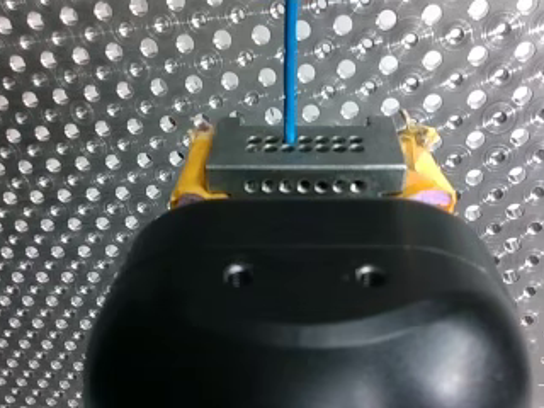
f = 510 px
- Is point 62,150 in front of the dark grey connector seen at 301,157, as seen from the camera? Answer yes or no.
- No.
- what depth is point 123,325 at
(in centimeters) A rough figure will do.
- 8 cm.
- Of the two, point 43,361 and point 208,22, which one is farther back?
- Point 43,361.
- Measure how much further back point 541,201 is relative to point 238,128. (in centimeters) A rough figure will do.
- 12 cm.
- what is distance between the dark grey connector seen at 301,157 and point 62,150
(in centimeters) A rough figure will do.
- 23 cm.
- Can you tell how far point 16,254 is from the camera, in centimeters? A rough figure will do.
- 36 cm.
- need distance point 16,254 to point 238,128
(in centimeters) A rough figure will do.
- 28 cm.
